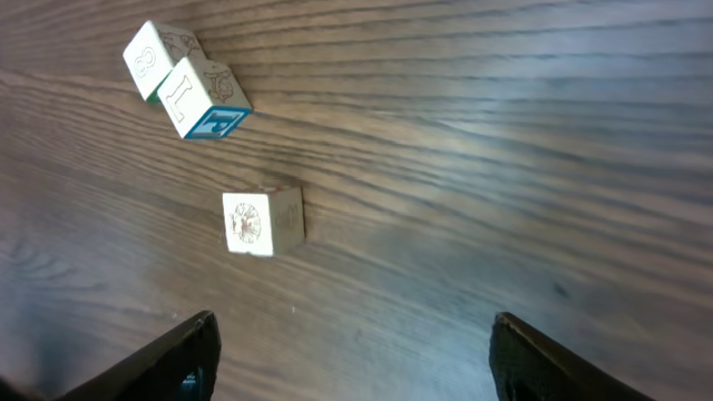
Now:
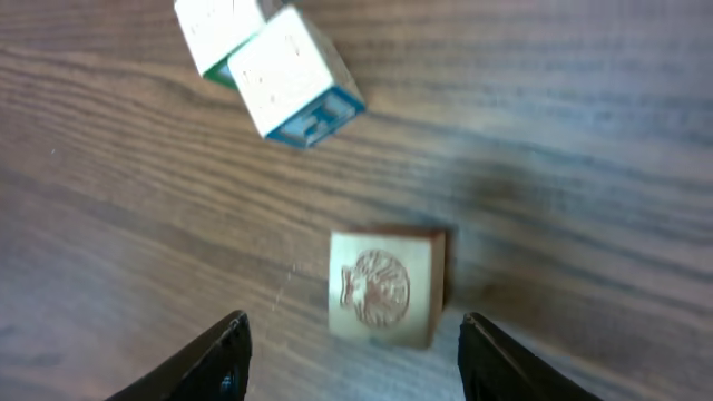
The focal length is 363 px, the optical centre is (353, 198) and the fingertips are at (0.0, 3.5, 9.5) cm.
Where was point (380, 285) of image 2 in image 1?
[247, 221]
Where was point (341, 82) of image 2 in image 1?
[221, 101]
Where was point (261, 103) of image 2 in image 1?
[177, 117]
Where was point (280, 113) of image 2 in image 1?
[188, 124]
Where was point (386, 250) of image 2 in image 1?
[247, 202]
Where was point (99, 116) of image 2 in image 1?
[100, 121]
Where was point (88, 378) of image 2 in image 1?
[126, 295]
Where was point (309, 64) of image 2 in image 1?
[197, 93]
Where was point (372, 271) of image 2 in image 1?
[242, 214]
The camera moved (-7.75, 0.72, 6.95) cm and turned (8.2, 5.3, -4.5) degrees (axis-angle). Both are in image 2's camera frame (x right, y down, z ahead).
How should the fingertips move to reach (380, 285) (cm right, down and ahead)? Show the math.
Same point in image 1: (247, 221)
Lens distortion: small
With the camera's turn undone = (247, 221) rotated by (-8.2, -5.3, 4.5) degrees = (203, 265)
Parallax in x = 203 - 380 = -177 px
Pixels from centre = 203 - 353 = -150 px
Depth = (focal length * move right - pixels from centre * move ahead) / parallax = (363 * (-7.75) - (-150) * 6.95) / (-177) = (-2813.25 - (-1042.5)) / (-177) = -1770.75 / (-177) = 10.0 cm
Right of the camera = (x - centre x) * depth / focal length = (380 - 353) * 10.0 / 363 = 0.7 cm
Down from the camera = (y - centre y) * depth / focal length = (285 - 198) * 10.0 / 363 = 2.4 cm
Offset = (right, down, depth) - fingertips = (0.7, 2.4, 10.0) - (0.0, 3.5, 9.5) = (0.7, -1.1, 0.5) cm
Between the fingers? maybe
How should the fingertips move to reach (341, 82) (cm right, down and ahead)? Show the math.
Same point in image 1: (221, 101)
Lens distortion: small
With the camera's turn undone = (221, 101) rotated by (-8.2, -5.3, 4.5) degrees = (192, 141)
Parallax in x = 192 - 341 = -149 px
Pixels from centre = 192 - 353 = -161 px
Depth = (focal length * move right - pixels from centre * move ahead) / parallax = (363 * (-7.75) - (-161) * 6.95) / (-149) = (-2813.25 - (-1118.95)) / (-149) = -1694.3 / (-149) = 11.4 cm
Right of the camera = (x - centre x) * depth / focal length = (341 - 353) * 11.4 / 363 = -0.4 cm
Down from the camera = (y - centre y) * depth / focal length = (82 - 198) * 11.4 / 363 = -3.6 cm
Offset = (right, down, depth) - fingertips = (-0.4, -3.6, 11.4) - (0.0, 3.5, 9.5) = (-0.4, -7.1, 1.9) cm
Between the fingers? no
